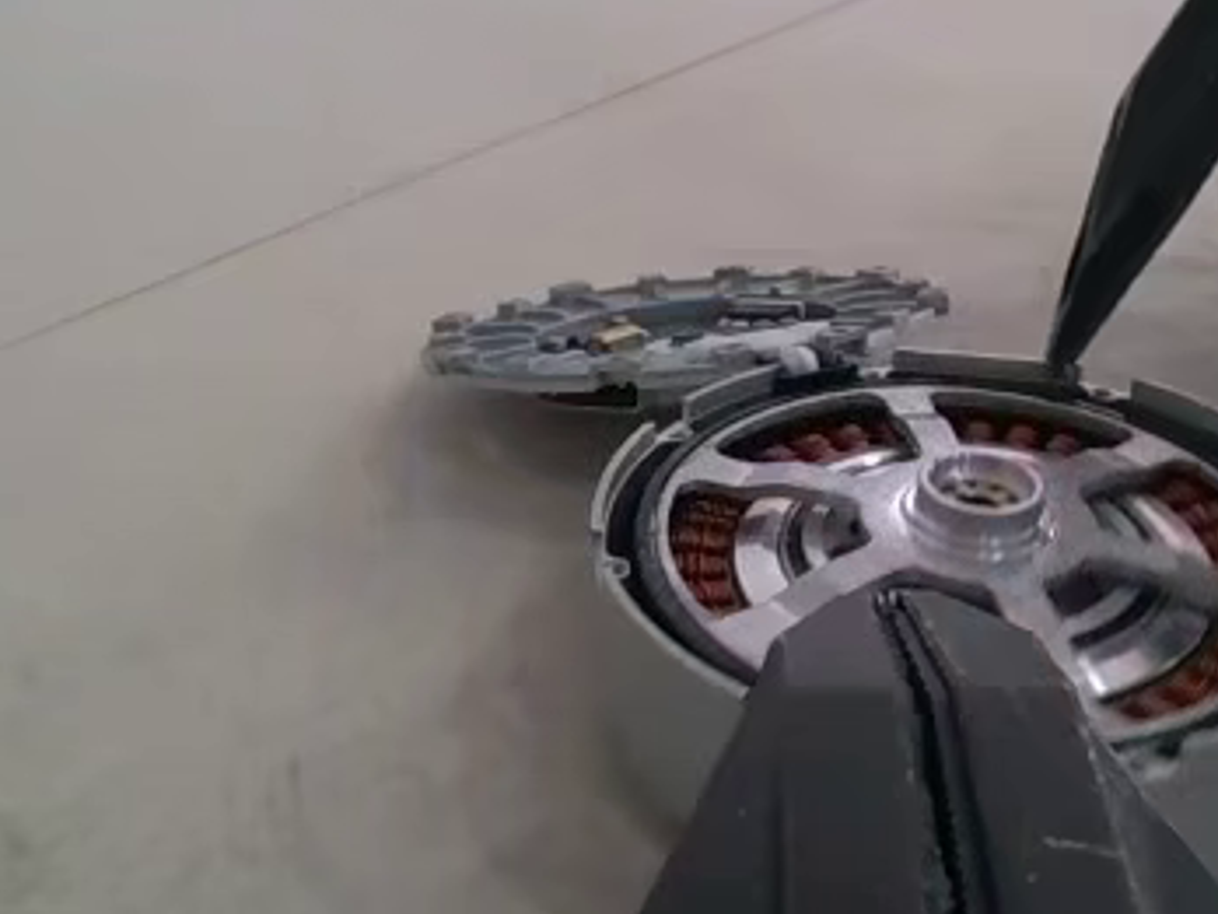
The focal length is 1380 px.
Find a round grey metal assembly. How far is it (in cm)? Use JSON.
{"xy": [656, 341], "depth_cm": 22.1}
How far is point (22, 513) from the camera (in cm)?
21.2
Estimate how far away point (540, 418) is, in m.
0.237
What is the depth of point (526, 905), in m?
0.150
